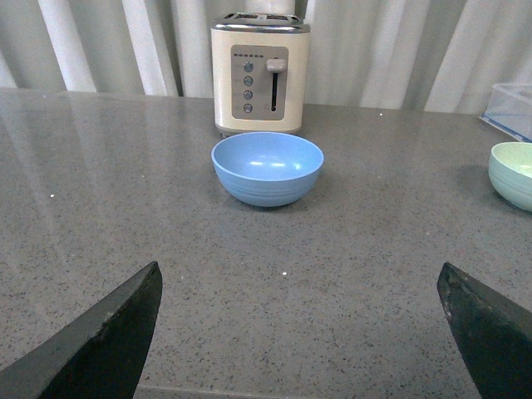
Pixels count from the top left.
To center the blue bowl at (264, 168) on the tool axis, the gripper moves 1.0 cm to the left and 12.0 cm down.
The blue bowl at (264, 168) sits 46.5 cm from the camera.
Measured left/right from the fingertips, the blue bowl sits 1.0 cm to the left.
